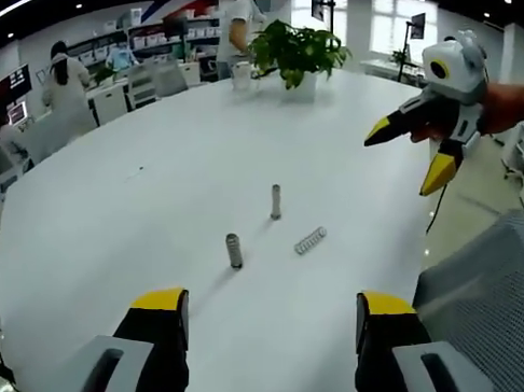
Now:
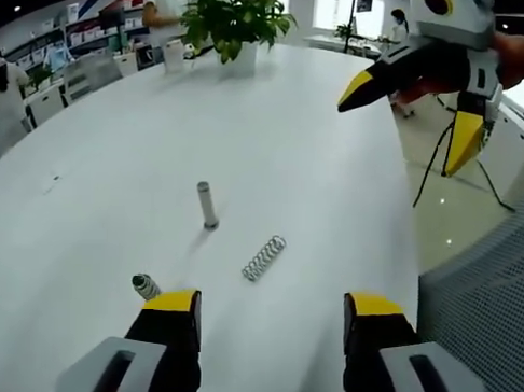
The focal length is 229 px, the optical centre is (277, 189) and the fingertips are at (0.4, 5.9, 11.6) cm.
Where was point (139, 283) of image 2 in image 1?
[230, 240]
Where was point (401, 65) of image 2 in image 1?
[412, 114]
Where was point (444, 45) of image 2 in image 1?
[444, 100]
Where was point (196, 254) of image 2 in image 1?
[262, 235]
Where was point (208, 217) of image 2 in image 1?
[275, 210]
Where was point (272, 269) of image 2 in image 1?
[316, 248]
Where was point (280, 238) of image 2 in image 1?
[324, 229]
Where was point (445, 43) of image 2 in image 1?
[445, 98]
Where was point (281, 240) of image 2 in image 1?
[324, 231]
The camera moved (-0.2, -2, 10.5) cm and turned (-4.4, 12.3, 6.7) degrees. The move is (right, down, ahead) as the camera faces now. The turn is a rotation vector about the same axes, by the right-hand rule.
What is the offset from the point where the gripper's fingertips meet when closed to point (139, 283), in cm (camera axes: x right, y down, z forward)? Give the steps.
Match in image 1: (230, 240)
Lens distortion: too large to triangulate
Depth by eye ≈ 13.0 cm
Right of the camera ≈ -9.7 cm
Down from the camera ≈ 6.6 cm
Offset = (right, down, depth) - fingertips = (-9.7, 6.6, 13.0) - (0.4, 5.9, 11.6) = (-10.1, 0.7, 1.4) cm
Would closing now pinch that exact spot? no
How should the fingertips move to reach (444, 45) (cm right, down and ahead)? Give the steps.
Match in image 1: (444, 100)
Lens distortion: too large to triangulate
Depth by eye ≈ 13.0 cm
Right of the camera ≈ 14.8 cm
Down from the camera ≈ -12.8 cm
Offset = (right, down, depth) - fingertips = (14.8, -12.8, 13.0) - (0.4, 5.9, 11.6) = (14.4, -18.7, 1.4) cm
Would closing now pinch that exact spot? no
